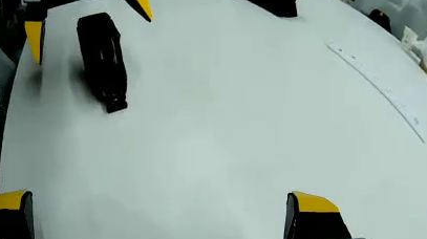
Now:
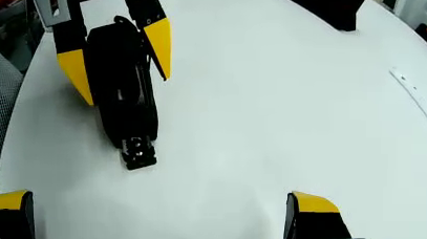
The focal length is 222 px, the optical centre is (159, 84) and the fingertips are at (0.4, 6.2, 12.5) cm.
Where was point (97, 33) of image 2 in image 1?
[83, 20]
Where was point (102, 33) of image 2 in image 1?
[88, 21]
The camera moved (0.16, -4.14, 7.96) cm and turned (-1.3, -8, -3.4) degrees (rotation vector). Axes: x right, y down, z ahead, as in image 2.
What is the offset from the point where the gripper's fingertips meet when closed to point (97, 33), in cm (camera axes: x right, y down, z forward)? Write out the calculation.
Match in image 1: (83, 20)
Lens distortion: too large to triangulate
Depth ≈ 17.2 cm
Right of the camera ≈ -5.0 cm
Down from the camera ≈ -4.2 cm
Offset = (right, down, depth) - fingertips = (-5.0, -4.2, 17.2) - (0.4, 6.2, 12.5) = (-5.4, -10.4, 4.7) cm
Between the fingers? no
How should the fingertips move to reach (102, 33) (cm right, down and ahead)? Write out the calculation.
Match in image 1: (88, 21)
Lens distortion: too large to triangulate
Depth ≈ 17.1 cm
Right of the camera ≈ -4.6 cm
Down from the camera ≈ -4.1 cm
Offset = (right, down, depth) - fingertips = (-4.6, -4.1, 17.1) - (0.4, 6.2, 12.5) = (-5.0, -10.3, 4.6) cm
Between the fingers? no
